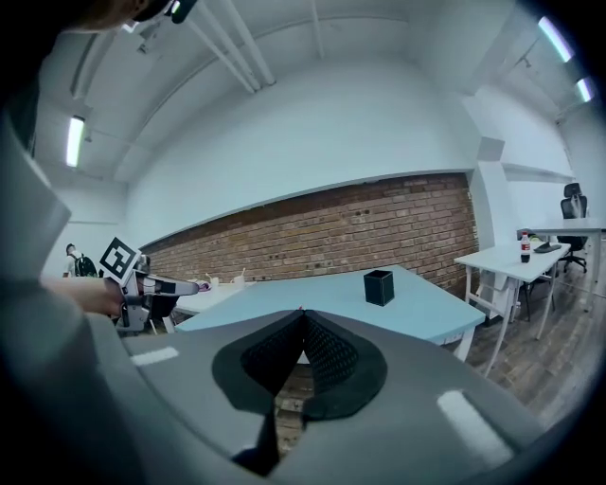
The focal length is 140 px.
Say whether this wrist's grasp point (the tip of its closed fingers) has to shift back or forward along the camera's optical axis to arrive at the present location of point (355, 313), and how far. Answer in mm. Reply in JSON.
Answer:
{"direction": "forward", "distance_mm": 373}

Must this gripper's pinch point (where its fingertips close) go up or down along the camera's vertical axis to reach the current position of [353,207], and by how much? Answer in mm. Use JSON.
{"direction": "up", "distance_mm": 307}

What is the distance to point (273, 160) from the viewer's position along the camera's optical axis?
103.3cm

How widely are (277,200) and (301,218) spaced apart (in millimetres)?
235

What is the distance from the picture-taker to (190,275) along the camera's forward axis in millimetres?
1459

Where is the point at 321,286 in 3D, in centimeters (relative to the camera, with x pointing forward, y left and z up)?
(85.0, -9.7, -27.6)

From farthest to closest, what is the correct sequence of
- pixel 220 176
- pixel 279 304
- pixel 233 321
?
1. pixel 220 176
2. pixel 279 304
3. pixel 233 321

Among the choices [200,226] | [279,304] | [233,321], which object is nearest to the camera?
[233,321]

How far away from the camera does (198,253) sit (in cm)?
140.8

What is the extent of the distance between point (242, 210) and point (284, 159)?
0.55 meters

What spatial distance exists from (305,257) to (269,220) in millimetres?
438

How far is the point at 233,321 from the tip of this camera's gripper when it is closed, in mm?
614

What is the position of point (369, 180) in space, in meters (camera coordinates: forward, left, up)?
(0.930, -0.459, 0.436)

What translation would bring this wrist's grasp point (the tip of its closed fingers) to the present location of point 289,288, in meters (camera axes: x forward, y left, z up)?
(0.815, 0.101, -0.260)

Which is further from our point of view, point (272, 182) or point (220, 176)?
point (220, 176)

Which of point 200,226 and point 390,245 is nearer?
point 390,245

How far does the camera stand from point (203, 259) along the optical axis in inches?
54.79

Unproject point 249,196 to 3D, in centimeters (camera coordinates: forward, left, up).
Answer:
(109.0, 45.5, 36.4)

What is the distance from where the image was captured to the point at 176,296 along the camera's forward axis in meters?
0.20

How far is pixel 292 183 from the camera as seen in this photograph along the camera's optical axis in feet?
3.31

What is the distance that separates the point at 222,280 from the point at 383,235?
1553 mm

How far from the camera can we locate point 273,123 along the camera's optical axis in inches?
40.16

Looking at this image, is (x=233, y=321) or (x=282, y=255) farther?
(x=282, y=255)

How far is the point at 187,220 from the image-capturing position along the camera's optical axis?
1283 mm

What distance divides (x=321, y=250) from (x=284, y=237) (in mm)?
321

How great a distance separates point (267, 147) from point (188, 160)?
1.08m

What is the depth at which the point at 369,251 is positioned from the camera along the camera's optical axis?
3.355 ft
